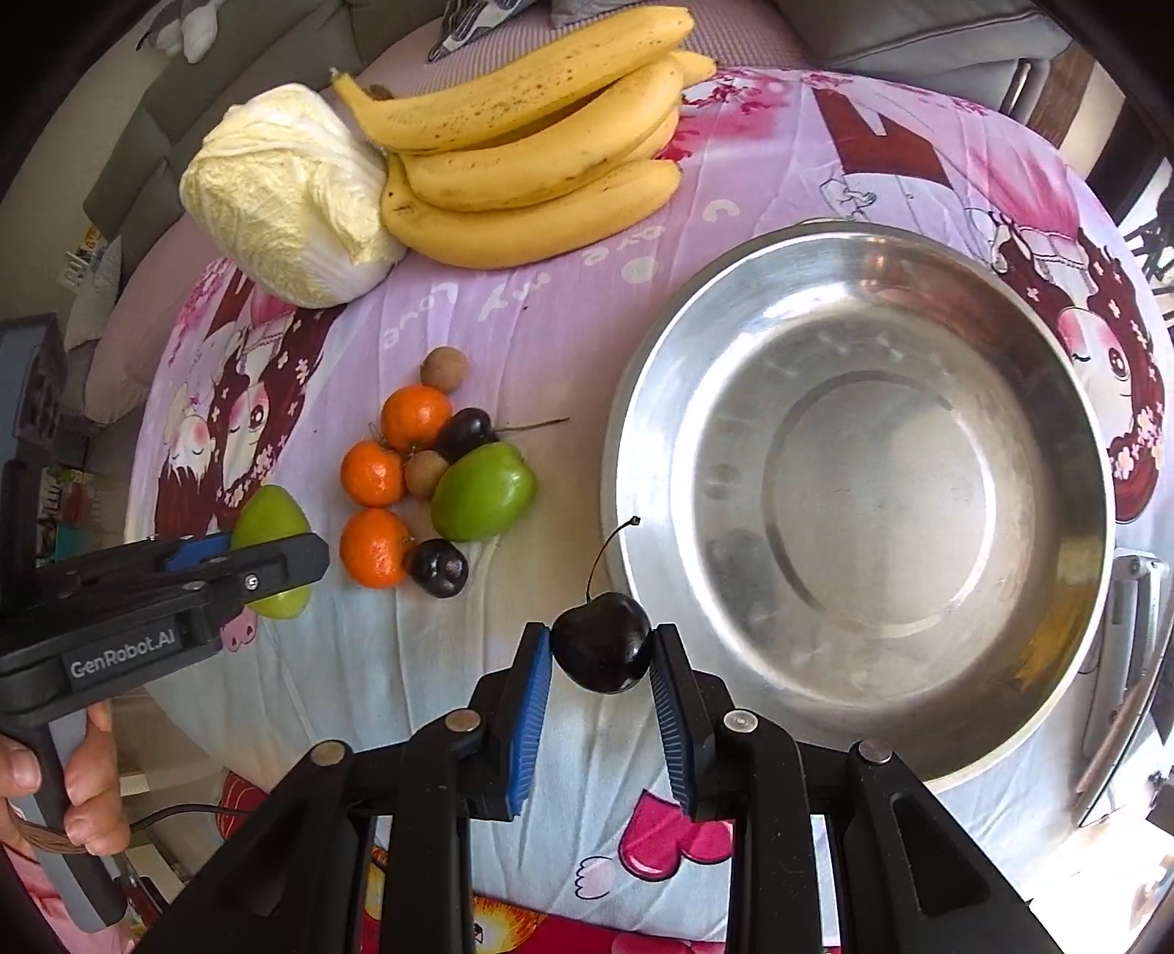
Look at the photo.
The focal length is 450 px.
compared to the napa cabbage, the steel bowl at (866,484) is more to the right in this shot.
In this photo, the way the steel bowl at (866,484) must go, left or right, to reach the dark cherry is left.
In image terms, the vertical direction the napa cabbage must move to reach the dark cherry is down.
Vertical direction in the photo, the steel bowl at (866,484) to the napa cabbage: up.
